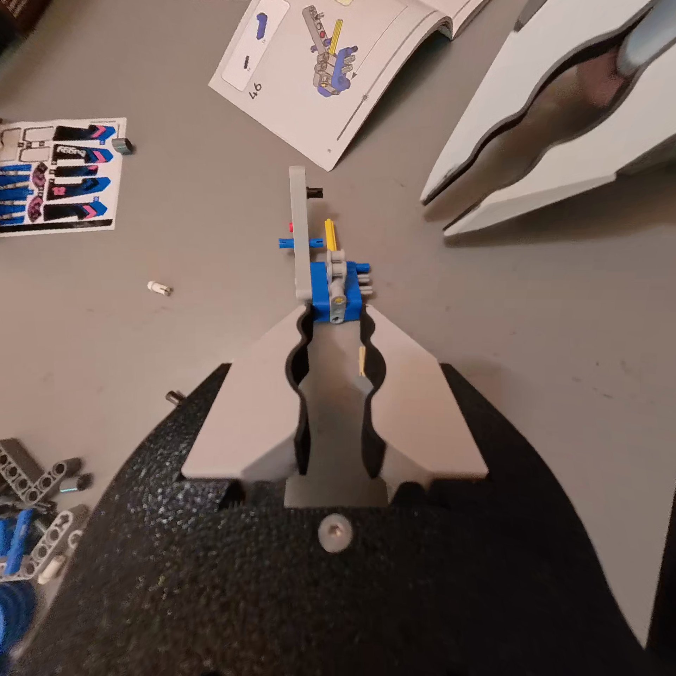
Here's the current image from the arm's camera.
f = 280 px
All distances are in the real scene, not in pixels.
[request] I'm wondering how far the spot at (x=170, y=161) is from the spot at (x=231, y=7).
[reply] The distance is about 0.126 m.
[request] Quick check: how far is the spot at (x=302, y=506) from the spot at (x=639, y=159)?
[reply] Straight line: 0.198 m.
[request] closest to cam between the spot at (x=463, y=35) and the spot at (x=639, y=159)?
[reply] It looks like the spot at (x=639, y=159) is nearer.
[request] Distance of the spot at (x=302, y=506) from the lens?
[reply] About 0.137 m from the camera.
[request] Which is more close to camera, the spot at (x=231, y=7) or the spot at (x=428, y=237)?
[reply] The spot at (x=428, y=237) is the nearer one.
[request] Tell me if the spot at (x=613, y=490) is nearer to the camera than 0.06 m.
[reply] no
